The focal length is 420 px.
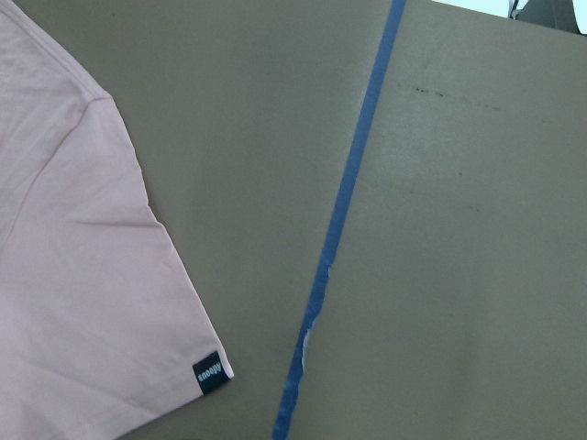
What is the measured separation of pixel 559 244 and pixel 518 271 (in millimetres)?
36

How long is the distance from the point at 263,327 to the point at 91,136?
0.19m

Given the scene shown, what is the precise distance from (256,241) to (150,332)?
93mm

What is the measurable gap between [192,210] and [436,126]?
0.620 ft

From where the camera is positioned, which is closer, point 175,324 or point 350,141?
point 175,324

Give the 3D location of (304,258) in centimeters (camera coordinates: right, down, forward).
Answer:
(0.7, 2.8, 29.5)

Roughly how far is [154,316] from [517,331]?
0.801ft

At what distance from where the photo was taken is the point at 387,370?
27.8 cm

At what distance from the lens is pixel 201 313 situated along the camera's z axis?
288mm

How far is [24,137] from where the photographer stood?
31.6 centimetres

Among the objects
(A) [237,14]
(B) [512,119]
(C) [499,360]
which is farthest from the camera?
(A) [237,14]

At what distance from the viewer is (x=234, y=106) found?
32.0 cm

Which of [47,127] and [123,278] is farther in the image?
[47,127]

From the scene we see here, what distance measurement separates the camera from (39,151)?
31.4 cm

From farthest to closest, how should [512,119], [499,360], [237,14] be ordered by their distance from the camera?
[237,14]
[512,119]
[499,360]

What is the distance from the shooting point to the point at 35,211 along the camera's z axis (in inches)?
11.98

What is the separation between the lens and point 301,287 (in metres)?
0.29

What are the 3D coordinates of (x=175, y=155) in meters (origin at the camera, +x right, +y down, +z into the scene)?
(-0.088, -0.047, 0.312)

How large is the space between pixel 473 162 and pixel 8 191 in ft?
1.11

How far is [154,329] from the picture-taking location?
11.26 inches

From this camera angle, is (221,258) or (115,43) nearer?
(221,258)

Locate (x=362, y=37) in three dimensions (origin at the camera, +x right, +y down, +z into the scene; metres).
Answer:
(0.053, -0.142, 0.331)

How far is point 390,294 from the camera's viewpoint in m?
0.29
